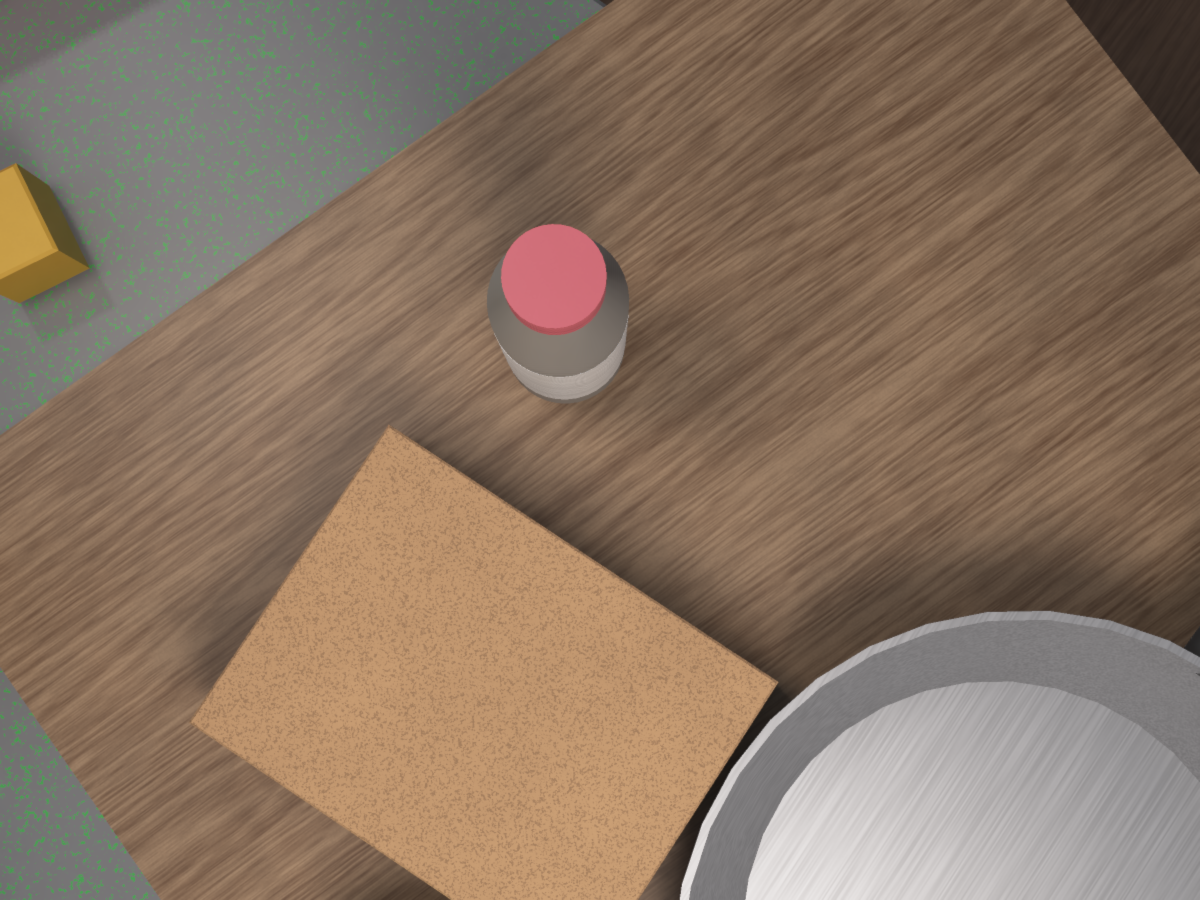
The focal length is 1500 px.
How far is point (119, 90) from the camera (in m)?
0.570
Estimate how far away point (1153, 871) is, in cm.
54.3
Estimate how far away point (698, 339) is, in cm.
56.2
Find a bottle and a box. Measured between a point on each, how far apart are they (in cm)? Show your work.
Bottle: pixel (560, 313), depth ~ 42.7 cm
Box: pixel (480, 693), depth ~ 50.9 cm
Offset in the image plane ~ 12.5 cm
Depth offset = 50.9 - 42.7 = 8.2 cm
Total distance = sqrt(offset in the image plane**2 + depth offset**2) = sqrt(12.5**2 + 8.2**2) = 14.9 cm
